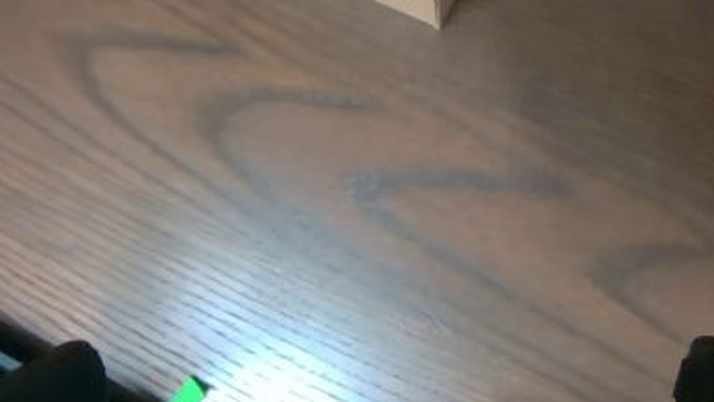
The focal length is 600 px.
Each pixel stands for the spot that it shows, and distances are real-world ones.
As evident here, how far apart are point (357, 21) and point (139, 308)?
0.20 metres

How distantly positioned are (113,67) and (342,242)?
0.563 ft

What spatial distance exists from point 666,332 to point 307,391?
0.19 meters

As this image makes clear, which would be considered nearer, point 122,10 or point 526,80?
point 526,80

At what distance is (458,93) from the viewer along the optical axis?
325 millimetres

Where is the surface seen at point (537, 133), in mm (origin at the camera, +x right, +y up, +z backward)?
(98, 36, -317)

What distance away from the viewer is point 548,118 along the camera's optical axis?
0.32m

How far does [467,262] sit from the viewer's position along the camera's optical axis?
0.32 metres

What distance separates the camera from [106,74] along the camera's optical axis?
35.6 cm

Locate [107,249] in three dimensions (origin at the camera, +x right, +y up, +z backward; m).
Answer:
(-0.143, -0.028, -0.352)

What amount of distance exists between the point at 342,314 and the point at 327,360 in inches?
1.02

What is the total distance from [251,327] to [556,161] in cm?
18.9

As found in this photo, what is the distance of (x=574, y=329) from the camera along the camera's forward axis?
1.020 feet

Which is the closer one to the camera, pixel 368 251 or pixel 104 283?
pixel 368 251

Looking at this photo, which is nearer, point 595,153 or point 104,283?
point 595,153

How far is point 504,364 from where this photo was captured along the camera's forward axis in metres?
0.32

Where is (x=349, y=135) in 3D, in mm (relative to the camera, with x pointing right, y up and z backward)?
(-4, 37, -333)

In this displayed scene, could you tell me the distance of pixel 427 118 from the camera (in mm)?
327

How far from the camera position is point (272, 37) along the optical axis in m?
0.34

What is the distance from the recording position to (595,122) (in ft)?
1.03

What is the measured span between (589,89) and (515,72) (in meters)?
0.04
